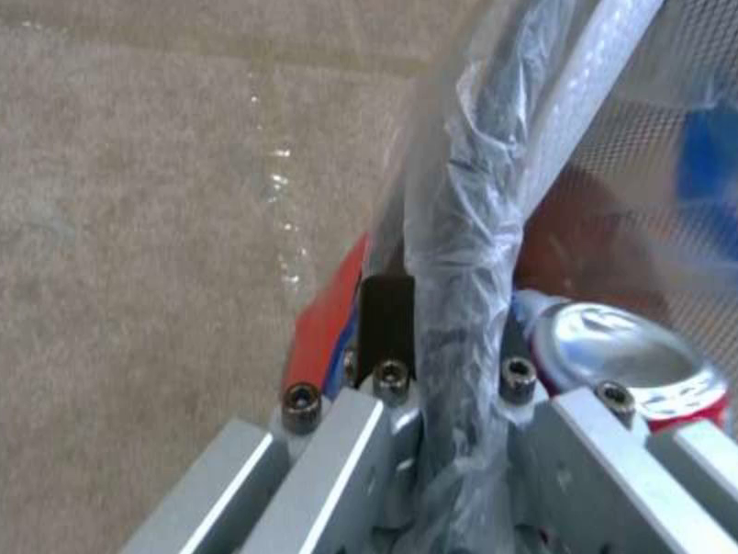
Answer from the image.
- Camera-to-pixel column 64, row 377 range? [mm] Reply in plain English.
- The distance from the camera to pixel column 64, row 377 comes out to 430mm.
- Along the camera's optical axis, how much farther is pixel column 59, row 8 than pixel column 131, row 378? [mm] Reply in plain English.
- From the viewpoint, pixel column 59, row 8 is farther than pixel column 131, row 378 by approximately 131mm.
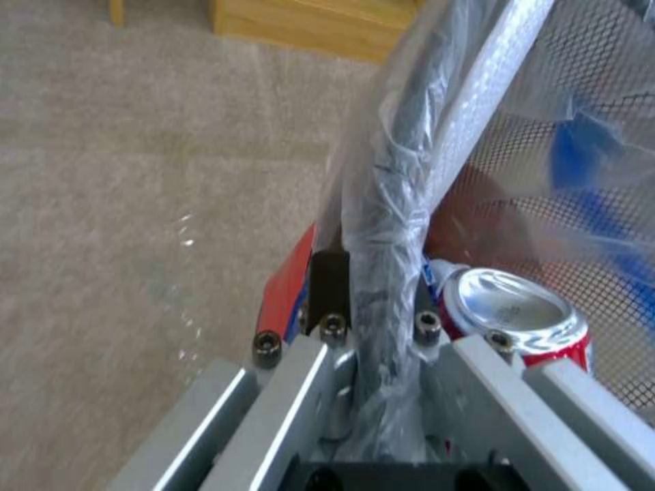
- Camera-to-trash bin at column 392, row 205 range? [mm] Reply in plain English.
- The distance from the camera to the trash bin at column 392, row 205 comes out to 113mm.
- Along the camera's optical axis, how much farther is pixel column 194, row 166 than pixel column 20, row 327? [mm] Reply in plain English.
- From the viewpoint, pixel column 194, row 166 is farther than pixel column 20, row 327 by approximately 170mm.
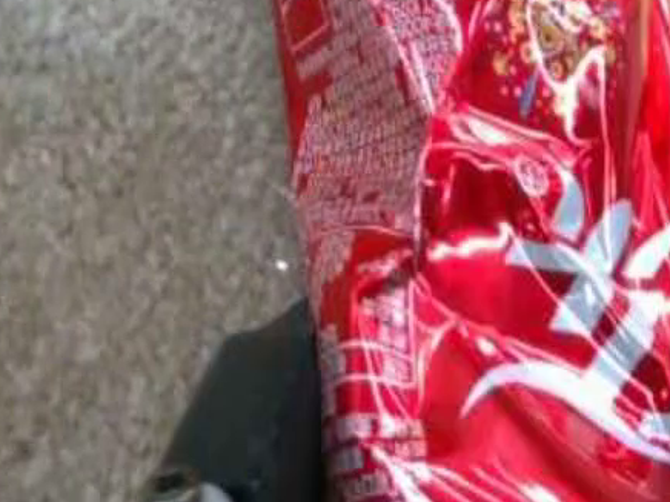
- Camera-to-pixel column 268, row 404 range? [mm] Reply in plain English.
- The distance from the camera to pixel column 268, row 404 comes out to 97mm.
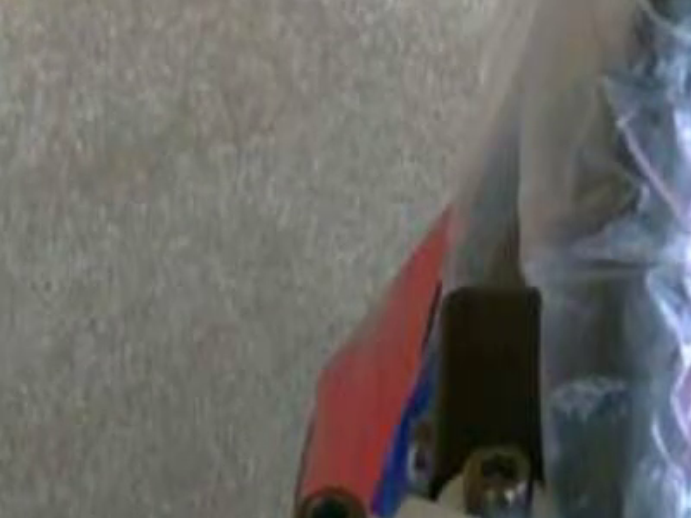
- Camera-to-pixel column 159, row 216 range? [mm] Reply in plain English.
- The distance from the camera to pixel column 159, row 216 comes out to 427mm.
